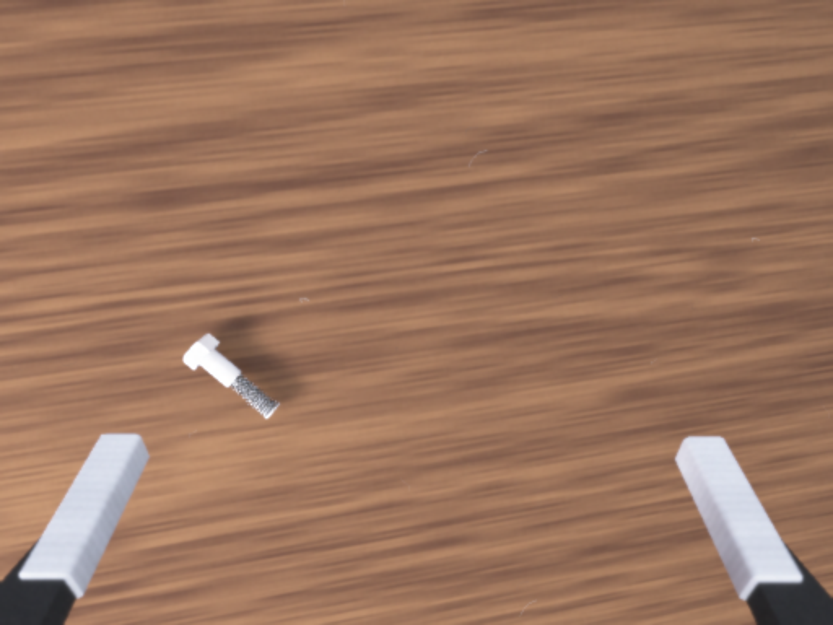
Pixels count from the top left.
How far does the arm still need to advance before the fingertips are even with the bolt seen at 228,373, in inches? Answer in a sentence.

Counting only the direction the gripper points, the bolt seen at 228,373 is ahead of the jaw tips by 3.3 inches.

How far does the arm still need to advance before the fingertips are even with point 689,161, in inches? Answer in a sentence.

Counting only the direction the gripper points, point 689,161 is ahead of the jaw tips by 6.1 inches.

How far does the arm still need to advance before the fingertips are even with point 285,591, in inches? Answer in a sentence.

Counting only the direction the gripper points, point 285,591 is ahead of the jaw tips by 1.7 inches.

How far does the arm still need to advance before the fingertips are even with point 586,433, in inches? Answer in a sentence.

Counting only the direction the gripper points, point 586,433 is ahead of the jaw tips by 3.6 inches.

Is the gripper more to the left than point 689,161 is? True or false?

True

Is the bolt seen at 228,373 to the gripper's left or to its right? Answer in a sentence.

To reach the bolt seen at 228,373, the hand has to go left.

